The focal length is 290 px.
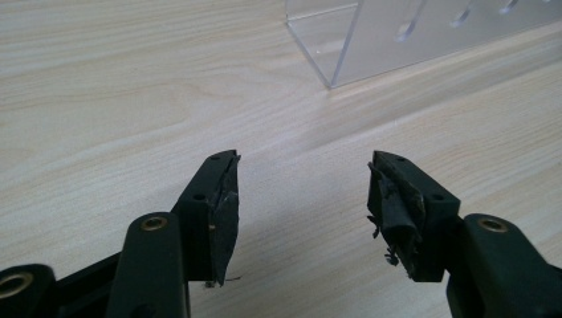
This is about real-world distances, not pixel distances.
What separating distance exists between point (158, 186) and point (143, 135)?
3.1cm

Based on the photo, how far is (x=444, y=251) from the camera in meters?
0.073

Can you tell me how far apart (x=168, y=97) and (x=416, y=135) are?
143mm

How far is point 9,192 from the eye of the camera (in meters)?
0.130

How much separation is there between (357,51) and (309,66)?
0.039 meters

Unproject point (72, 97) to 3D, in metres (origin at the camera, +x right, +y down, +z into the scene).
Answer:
(-0.115, -0.034, 0.157)

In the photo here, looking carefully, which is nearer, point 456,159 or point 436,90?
point 456,159

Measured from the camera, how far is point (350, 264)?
0.420 feet

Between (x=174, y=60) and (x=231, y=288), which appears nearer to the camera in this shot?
(x=231, y=288)

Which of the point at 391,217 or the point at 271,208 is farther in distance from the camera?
the point at 271,208

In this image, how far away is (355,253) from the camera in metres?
0.130

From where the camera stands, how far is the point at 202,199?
7.3 cm

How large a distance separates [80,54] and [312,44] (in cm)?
14.3

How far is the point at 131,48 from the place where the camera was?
0.178 metres

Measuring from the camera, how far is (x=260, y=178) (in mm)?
144

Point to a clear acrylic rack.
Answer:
(371, 40)

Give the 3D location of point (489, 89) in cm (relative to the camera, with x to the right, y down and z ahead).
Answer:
(13.7, -4.6, 18.8)

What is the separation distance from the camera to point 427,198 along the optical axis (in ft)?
0.235
